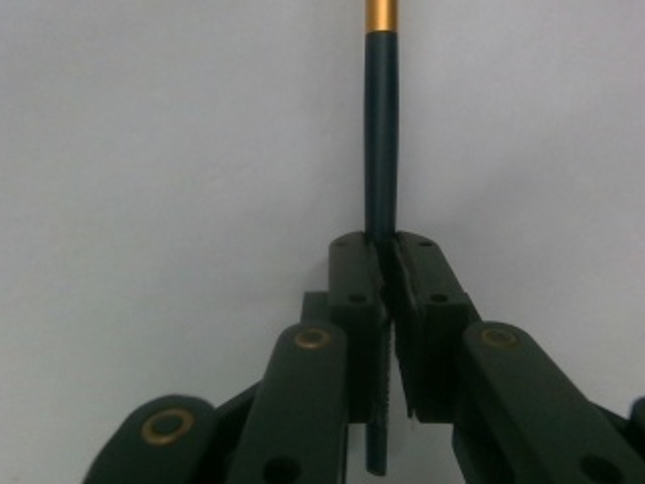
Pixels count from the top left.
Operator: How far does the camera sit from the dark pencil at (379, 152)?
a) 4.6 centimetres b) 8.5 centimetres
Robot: b
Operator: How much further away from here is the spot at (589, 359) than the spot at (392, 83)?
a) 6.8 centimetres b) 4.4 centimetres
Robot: b
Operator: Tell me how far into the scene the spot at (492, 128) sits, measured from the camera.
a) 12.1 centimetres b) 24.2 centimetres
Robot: a
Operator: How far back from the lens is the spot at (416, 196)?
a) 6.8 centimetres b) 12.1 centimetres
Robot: b
